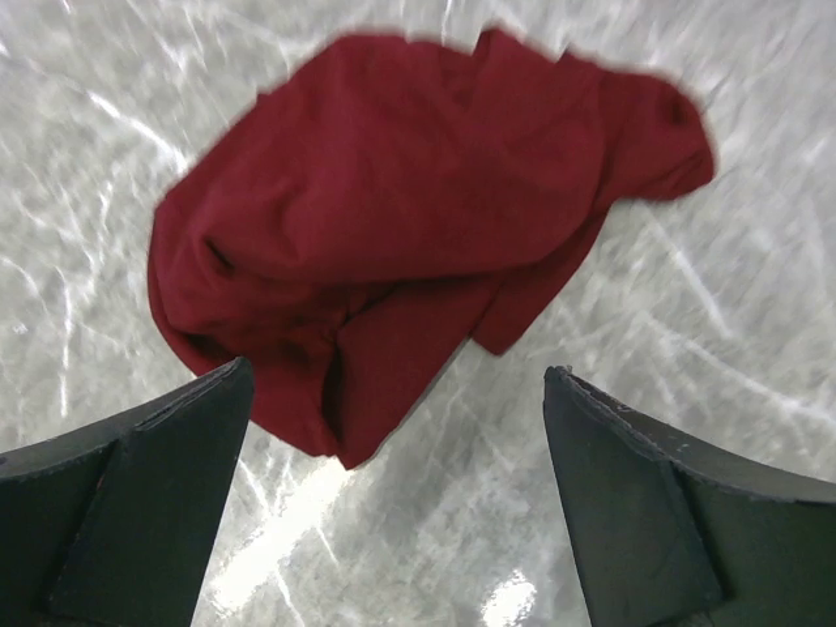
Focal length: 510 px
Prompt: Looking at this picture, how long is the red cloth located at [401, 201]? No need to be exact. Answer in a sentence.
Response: Measured along its longest side, the red cloth located at [401, 201] is about 276 millimetres.

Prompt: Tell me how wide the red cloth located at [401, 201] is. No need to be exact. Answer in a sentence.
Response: The width of the red cloth located at [401, 201] is 196 millimetres.

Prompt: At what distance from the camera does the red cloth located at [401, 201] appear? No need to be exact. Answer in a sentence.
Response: From where the picture was taken, the red cloth located at [401, 201] is about 243 millimetres away.

